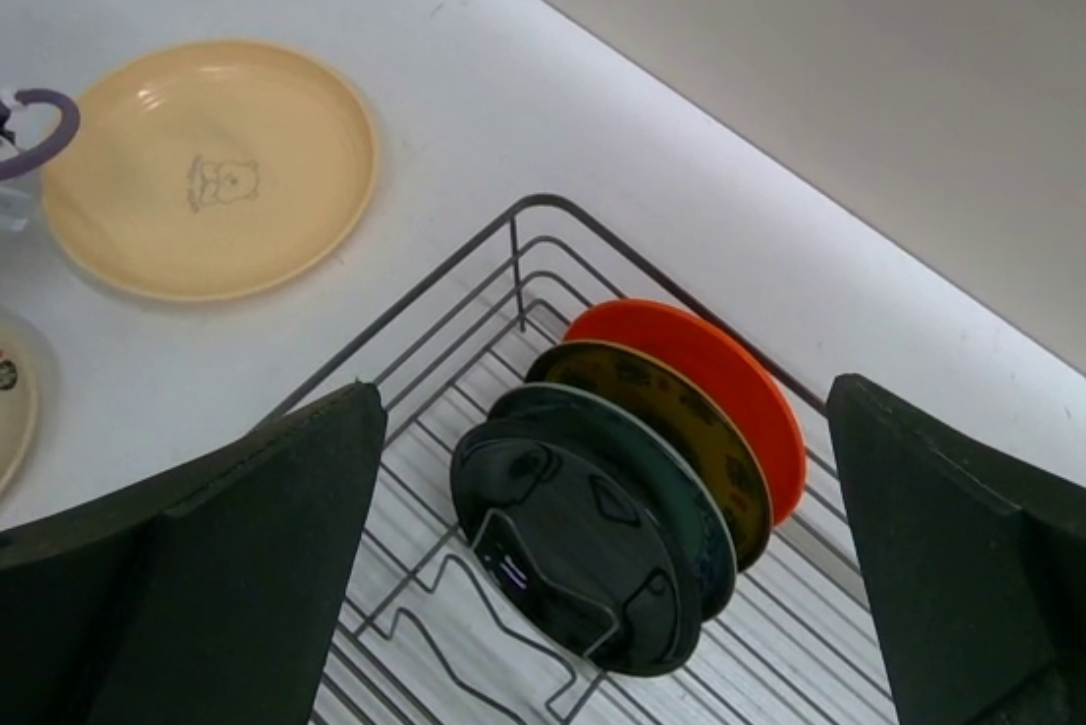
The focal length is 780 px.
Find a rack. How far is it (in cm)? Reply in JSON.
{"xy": [438, 672], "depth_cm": 41.0}
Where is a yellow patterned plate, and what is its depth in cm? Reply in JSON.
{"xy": [613, 372], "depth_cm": 37.8}
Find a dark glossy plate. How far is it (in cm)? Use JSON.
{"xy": [574, 545], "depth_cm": 36.7}
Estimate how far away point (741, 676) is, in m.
0.435
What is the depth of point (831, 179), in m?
0.578
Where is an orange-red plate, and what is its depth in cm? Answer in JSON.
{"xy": [656, 329], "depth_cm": 37.6}
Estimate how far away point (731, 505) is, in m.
0.374
